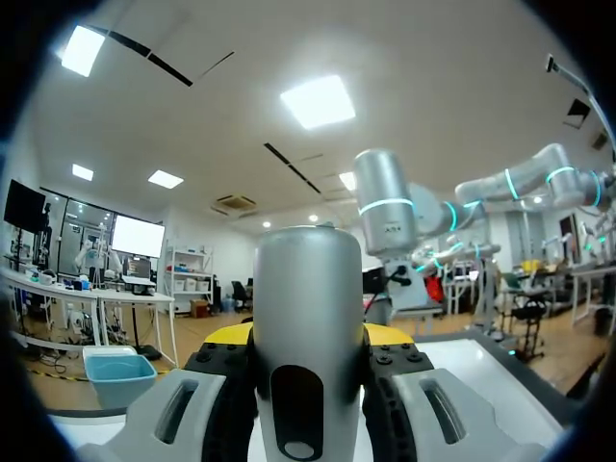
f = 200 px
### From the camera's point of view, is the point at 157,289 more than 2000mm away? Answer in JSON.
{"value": true}

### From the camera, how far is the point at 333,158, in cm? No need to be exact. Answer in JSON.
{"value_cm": 272}

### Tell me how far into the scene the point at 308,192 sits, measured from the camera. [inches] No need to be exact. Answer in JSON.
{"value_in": 152}

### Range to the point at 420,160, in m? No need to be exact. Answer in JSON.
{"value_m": 2.57}

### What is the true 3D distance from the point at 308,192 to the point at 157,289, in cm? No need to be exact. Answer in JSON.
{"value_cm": 409}

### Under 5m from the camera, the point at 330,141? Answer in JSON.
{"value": true}

